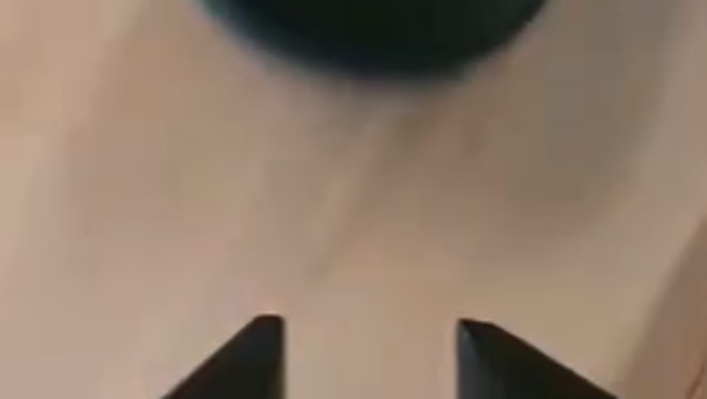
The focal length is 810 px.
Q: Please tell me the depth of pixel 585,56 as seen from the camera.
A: I'd estimate 181 mm.
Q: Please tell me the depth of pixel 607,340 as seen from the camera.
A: I'd estimate 192 mm.
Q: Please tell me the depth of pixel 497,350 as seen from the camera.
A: I'd estimate 94 mm.
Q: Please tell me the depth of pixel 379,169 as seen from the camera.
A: I'd estimate 187 mm.
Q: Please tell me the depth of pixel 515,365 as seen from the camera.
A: I'd estimate 89 mm.
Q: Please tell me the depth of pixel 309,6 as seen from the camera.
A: I'd estimate 174 mm.
